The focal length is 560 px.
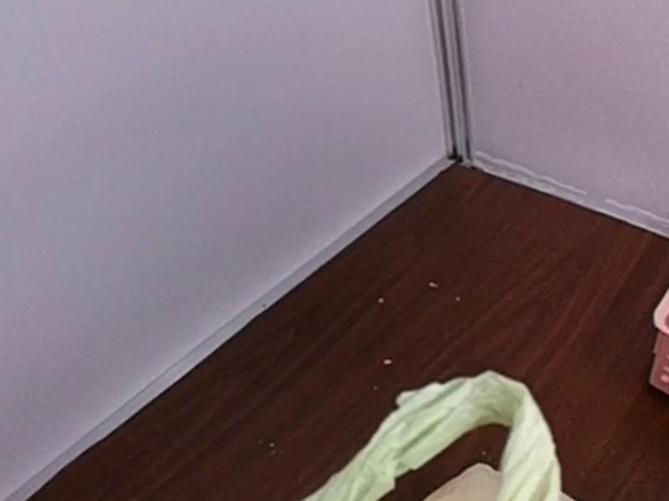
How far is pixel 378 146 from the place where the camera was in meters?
0.712

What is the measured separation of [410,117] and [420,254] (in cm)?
20.4

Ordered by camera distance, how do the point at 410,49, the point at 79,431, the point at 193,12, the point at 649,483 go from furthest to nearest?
the point at 410,49 → the point at 79,431 → the point at 193,12 → the point at 649,483

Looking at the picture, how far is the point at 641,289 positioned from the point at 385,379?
28.7 centimetres

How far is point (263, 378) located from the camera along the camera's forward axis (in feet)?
1.811

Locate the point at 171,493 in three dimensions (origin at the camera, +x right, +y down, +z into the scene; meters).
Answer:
(-0.148, 0.219, 0.463)

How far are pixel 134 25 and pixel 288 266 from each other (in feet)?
1.093

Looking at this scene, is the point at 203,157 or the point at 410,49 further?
the point at 410,49

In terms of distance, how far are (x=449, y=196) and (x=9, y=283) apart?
20.91 inches

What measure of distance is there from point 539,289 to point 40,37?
529 millimetres

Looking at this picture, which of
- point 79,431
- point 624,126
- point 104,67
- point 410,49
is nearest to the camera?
point 104,67

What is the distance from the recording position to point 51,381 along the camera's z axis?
1.626 feet

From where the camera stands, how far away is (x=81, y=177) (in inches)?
18.11

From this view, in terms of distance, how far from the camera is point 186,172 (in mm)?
534

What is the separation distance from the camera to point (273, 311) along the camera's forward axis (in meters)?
0.626

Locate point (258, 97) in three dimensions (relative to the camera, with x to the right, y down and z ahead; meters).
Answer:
(-0.078, -0.157, 0.562)

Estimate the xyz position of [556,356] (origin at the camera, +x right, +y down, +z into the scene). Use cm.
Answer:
(20.8, 10.0, 49.6)

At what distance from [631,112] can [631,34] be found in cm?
9.9

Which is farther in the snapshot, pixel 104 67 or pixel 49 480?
pixel 49 480

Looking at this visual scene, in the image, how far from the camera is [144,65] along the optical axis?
1.531 ft

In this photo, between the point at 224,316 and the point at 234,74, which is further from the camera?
the point at 224,316

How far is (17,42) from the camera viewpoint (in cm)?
38.1

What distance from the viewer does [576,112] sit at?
65.4 cm
